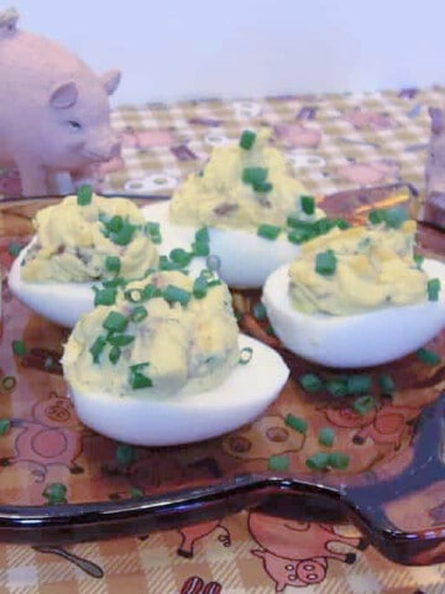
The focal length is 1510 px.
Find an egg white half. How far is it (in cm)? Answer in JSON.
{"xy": [188, 408], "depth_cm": 37.2}
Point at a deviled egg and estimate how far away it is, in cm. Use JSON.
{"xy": [168, 364], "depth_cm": 36.7}
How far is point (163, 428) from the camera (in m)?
0.373
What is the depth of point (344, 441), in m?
0.392
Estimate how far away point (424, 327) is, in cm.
41.0
